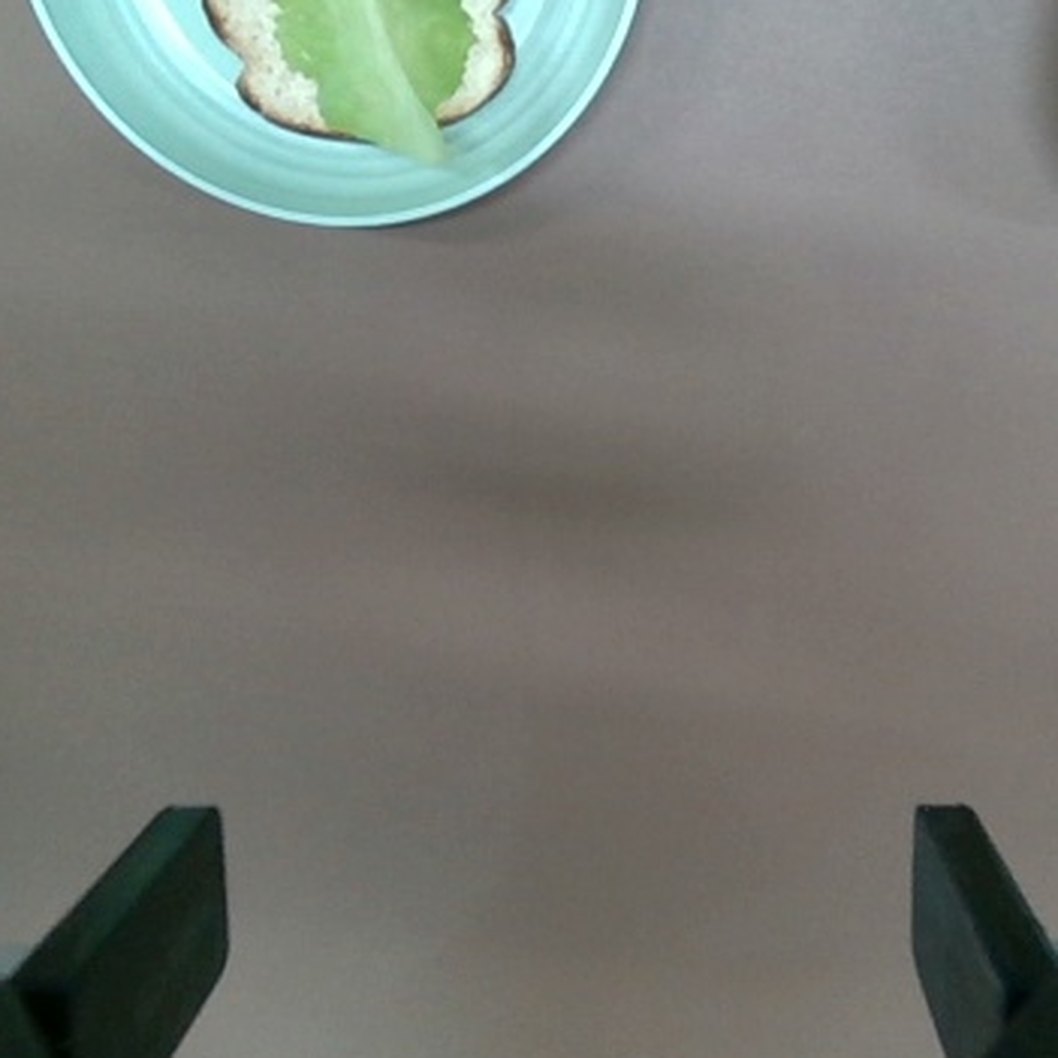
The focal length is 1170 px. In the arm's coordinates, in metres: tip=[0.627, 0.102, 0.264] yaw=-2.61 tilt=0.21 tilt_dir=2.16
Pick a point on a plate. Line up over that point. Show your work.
Plate: pixel (158, 76)
Spot straight below the gripper: (605, 342)
Offset right in the picture ≈ -0.145 m
Offset up in the picture ≈ 0.097 m
Picture right, in the arm's axes = (cos(yaw), sin(yaw)) = (cos(-2.61), sin(-2.61)) = (-0.862, -0.507)
Picture up, in the arm's axes = (-sin(yaw), cos(yaw)) = (0.507, -0.862)
Move = offset right * picture right + offset up * picture up = -0.145 * (-0.862, -0.507) + 0.097 * (0.507, -0.862) = (0.174, -0.010) m
Target = tip + move = (0.627, 0.102) + (0.174, -0.010) = (0.801, 0.092) m
Length of the move = sqrt(0.174^2 + (-0.010)^2) = 0.174 m
Lined up before the move (within 0.02 m)? 0.174 >= 0.02, so no
